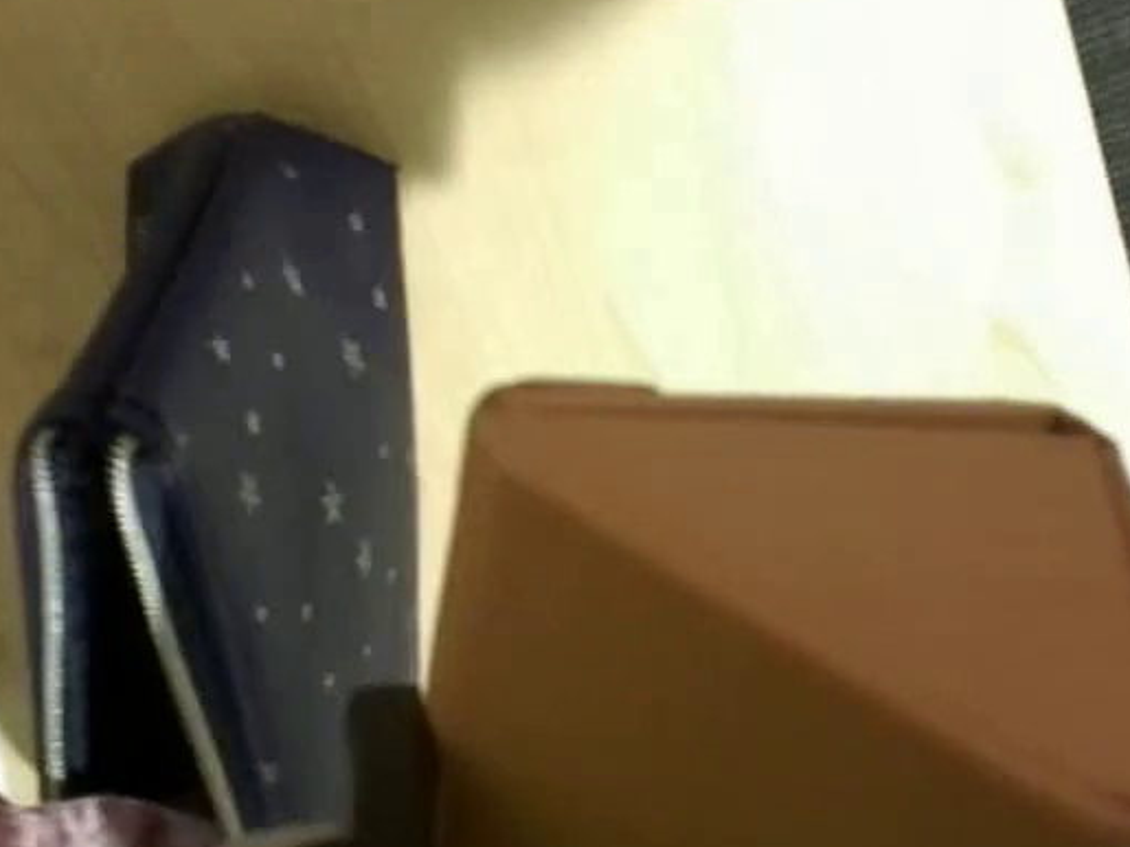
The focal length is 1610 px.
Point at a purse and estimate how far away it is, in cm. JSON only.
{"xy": [297, 400], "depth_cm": 29.8}
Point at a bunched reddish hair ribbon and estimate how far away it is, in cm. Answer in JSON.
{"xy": [55, 845], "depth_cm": 26.2}
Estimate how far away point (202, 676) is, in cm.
26.7
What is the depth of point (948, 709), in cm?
11.1
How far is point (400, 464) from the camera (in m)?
0.350
